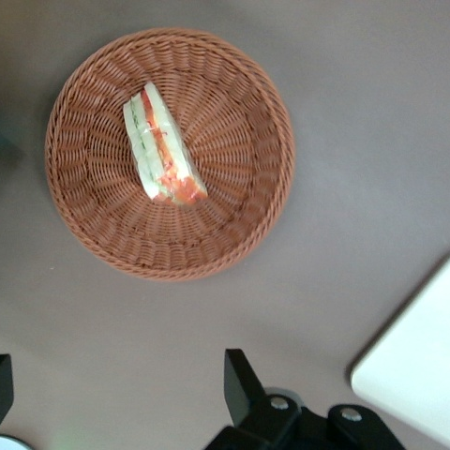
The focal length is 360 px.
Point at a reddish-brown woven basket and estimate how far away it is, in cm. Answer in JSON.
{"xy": [243, 169], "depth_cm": 46.6}
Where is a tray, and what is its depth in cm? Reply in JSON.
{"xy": [423, 366], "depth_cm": 53.8}
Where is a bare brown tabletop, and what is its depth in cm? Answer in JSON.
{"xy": [376, 141], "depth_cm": 46.0}
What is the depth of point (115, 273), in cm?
52.8
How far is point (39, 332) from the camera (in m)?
0.560
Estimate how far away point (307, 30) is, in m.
0.431
